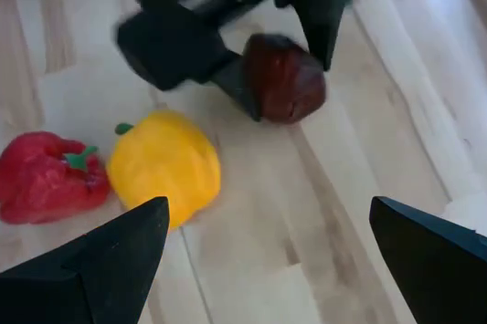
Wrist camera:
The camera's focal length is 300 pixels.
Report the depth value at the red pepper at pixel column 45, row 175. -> 0.205 m
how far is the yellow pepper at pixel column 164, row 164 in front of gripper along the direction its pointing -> 0.091 m
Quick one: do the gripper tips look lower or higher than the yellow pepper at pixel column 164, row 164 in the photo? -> Lower
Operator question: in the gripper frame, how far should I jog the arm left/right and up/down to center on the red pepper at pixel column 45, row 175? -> Left by 0.152 m, then down by 0.023 m
